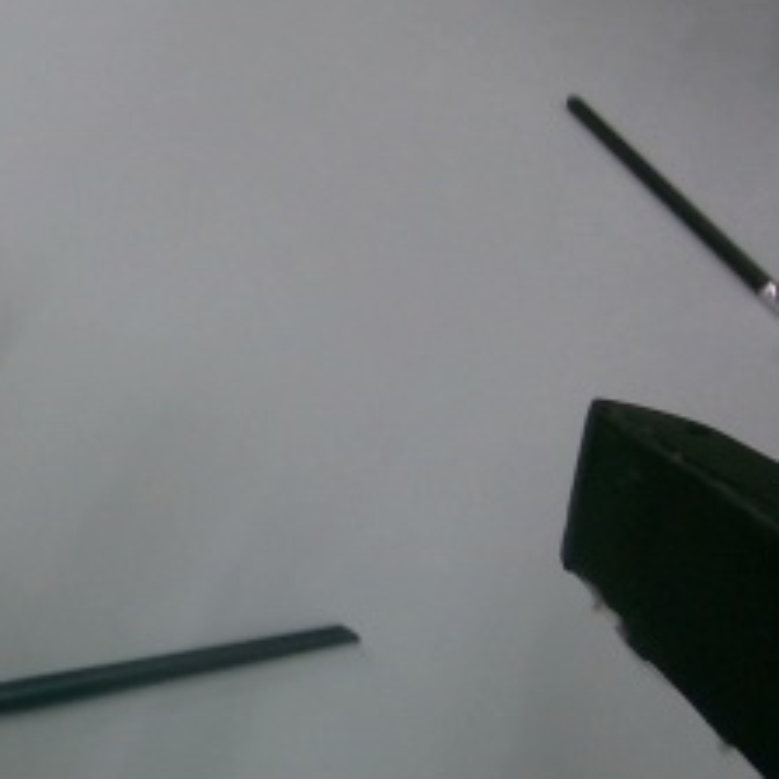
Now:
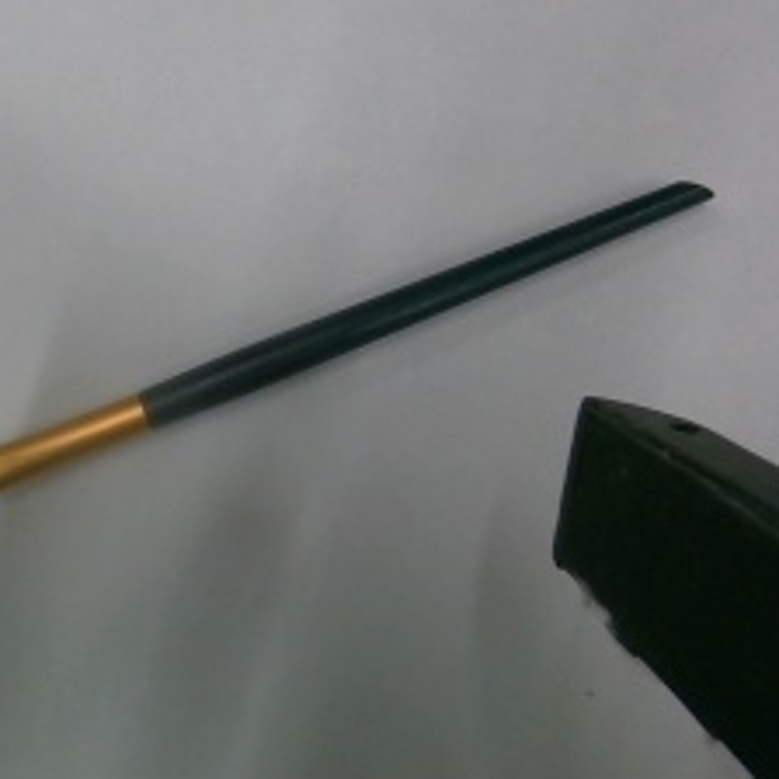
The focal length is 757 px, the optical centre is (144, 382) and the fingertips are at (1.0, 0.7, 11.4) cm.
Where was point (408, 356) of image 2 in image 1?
[152, 706]
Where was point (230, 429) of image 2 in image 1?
[16, 731]
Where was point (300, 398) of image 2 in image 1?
[79, 717]
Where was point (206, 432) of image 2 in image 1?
out of view
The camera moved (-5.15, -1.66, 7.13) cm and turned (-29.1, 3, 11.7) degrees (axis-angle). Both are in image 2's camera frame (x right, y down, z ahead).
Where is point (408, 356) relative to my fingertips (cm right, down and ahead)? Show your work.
In image 1: (152, 706)
Lens distortion: small
Corrected for the turn = (152, 706) rotated by (29.1, -3, -11.7) degrees = (135, 302)
Disparity in x = 135 - 408 = -273 px
Pixels from centre = 135 - 144 = -9 px
Depth = (focal length * move right - pixels from centre * move ahead) / disparity = (757 * (-5.15) - (-9) * 7.13) / (-273) = (-3898.55 - (-64.17)) / (-273) = -3834.38 / (-273) = 14.0 cm
Right of the camera = (x - centre x) * depth / focal length = (408 - 144) * 14.0 / 757 = 4.9 cm
Down from the camera = (y - centre y) * depth / focal length = (356 - 382) * 14.0 / 757 = -0.5 cm
From the fingertips = (right, down, depth) - fingertips = (4.9, -0.5, 14.0) - (1.0, 0.7, 11.4) = (3.9, -1.2, 2.6) cm
Would the fingertips close on that exact spot? no
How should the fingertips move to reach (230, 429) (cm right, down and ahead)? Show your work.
In image 1: (16, 731)
Lens distortion: small
Corrected for the turn = (16, 731) rotated by (29.1, -3, -11.7) degrees = (18, 348)
Disparity in x = 18 - 230 = -212 px
Pixels from centre = 18 - 144 = -126 px
Depth = (focal length * move right - pixels from centre * move ahead) / disparity = (757 * (-5.15) - (-126) * 7.13) / (-212) = (-3898.55 - (-898.38)) / (-212) = -3000.17 / (-212) = 14.2 cm
Right of the camera = (x - centre x) * depth / focal length = (230 - 144) * 14.2 / 757 = 1.6 cm
Down from the camera = (y - centre y) * depth / focal length = (429 - 382) * 14.2 / 757 = 0.9 cm
From the fingertips = (right, down, depth) - fingertips = (1.6, 0.9, 14.2) - (1.0, 0.7, 11.4) = (0.6, 0.2, 2.8) cm
Would the fingertips close on that exact spot? no
